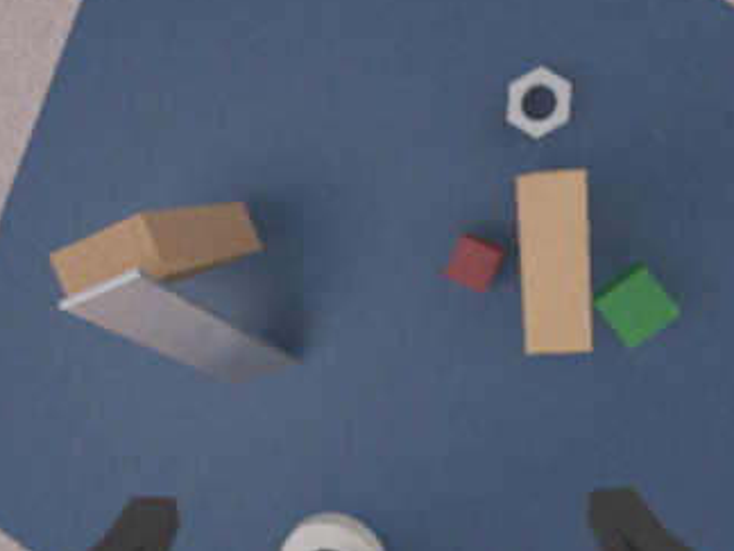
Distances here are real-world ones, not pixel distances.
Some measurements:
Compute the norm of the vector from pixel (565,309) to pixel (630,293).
Approximately 7 inches

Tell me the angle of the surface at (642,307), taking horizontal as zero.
Approximately 0°

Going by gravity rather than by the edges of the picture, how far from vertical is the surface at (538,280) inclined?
Approximately 90°

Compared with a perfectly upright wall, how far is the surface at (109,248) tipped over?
Approximately 90°

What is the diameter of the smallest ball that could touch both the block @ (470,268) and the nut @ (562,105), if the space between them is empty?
Approximately 3 inches

